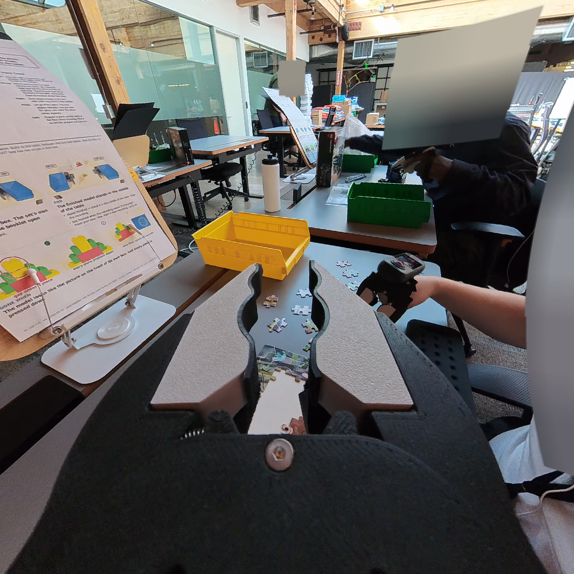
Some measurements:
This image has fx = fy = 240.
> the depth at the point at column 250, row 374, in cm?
about 7.2 centimetres
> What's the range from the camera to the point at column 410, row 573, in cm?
about 3.7 centimetres
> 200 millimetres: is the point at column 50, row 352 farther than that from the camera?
yes
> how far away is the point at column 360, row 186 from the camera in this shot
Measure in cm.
about 102.9 centimetres
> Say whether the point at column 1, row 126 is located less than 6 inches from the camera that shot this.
no
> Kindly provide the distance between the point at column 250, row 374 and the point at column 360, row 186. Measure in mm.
about 1108 millimetres
